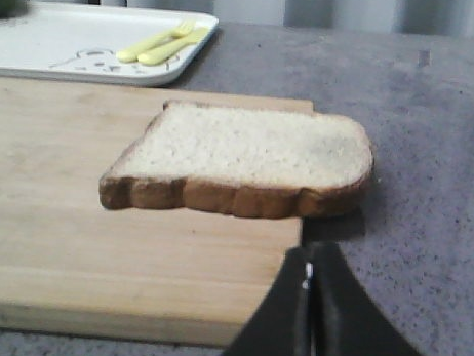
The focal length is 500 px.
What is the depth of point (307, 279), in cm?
9.5
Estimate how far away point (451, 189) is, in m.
0.328
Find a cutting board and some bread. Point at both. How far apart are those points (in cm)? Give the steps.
Cutting board: at (75, 267), depth ≈ 21.7 cm
Bread: at (241, 162), depth ≈ 27.7 cm
Offset across the image ≈ 7.6 cm
Depth offset = 27.7 - 21.7 = 6.0 cm
Distance = sqrt(offset across the image^2 + depth offset^2) = sqrt(7.6^2 + 6.0^2) = 9.7 cm
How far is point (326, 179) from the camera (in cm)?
26.6
